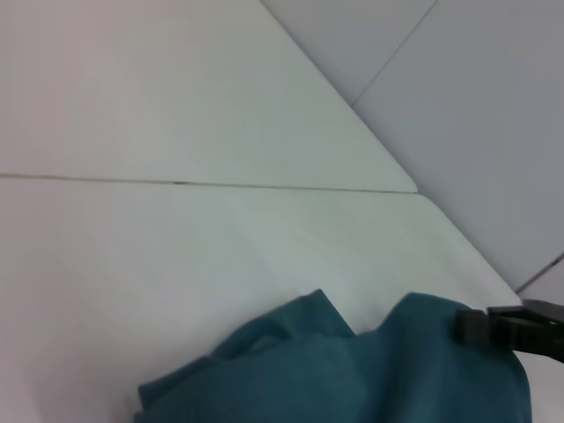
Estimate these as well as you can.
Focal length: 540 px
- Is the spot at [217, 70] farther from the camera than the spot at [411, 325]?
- Yes.
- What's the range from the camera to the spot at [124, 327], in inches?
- Close to 11.9 in.
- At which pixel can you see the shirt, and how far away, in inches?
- [352, 380], 12.4 in
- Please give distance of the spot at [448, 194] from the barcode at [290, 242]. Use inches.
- This image doesn't seem to have a barcode in it.
